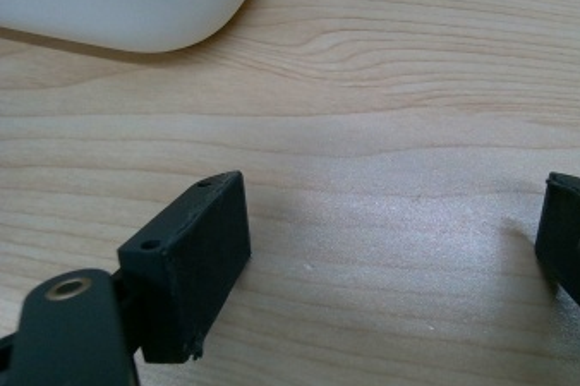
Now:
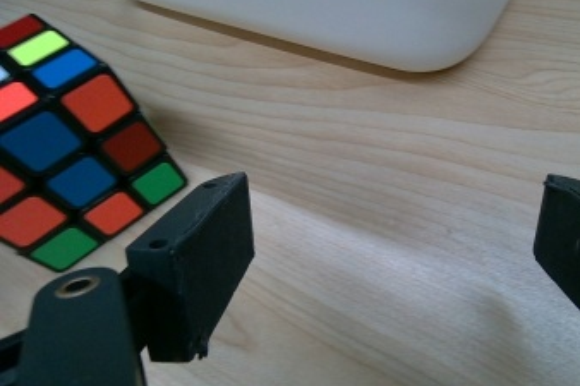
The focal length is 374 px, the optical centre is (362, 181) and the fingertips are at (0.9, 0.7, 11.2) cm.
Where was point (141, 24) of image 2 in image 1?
out of view
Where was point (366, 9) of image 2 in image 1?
out of view
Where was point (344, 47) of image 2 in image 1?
[56, 28]
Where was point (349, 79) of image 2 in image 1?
[73, 70]
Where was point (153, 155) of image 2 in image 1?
out of view
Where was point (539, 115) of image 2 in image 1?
[318, 95]
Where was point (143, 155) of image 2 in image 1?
out of view
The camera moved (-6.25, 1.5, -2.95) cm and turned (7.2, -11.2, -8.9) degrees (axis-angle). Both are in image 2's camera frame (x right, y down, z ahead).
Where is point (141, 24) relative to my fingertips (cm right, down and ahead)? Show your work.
In image 1: out of view, so can't triangulate
Depth ≈ 23.0 cm
Right of the camera ≈ -13.8 cm
Down from the camera ≈ -9.7 cm
Offset = (right, down, depth) - fingertips = (-13.8, -9.7, 23.0) - (0.9, 0.7, 11.2) = (-14.7, -10.4, 11.8) cm
Between the fingers? no
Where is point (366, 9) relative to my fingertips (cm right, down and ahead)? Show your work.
In image 1: out of view, so can't triangulate
Depth ≈ 15.2 cm
Right of the camera = (x - centre x) × depth / focal length = (366 - 362) × 15.2 / 374 = 0.2 cm
Down from the camera = (y - centre y) × depth / focal length = (9 - 181) × 15.2 / 374 = -7.0 cm
Offset = (right, down, depth) - fingertips = (0.2, -7.0, 15.2) - (0.9, 0.7, 11.2) = (-0.7, -7.7, 4.0) cm
Between the fingers? no
